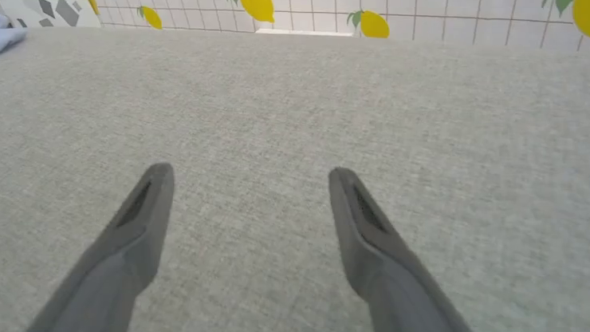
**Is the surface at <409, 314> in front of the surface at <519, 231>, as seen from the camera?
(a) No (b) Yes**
b

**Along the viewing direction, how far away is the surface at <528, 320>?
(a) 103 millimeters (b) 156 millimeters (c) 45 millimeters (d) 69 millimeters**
a

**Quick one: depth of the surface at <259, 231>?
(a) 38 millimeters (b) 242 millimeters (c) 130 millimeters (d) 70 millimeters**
c

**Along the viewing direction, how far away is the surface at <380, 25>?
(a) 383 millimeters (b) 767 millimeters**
b

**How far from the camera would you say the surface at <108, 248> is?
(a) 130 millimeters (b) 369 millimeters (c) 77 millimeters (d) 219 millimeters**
c

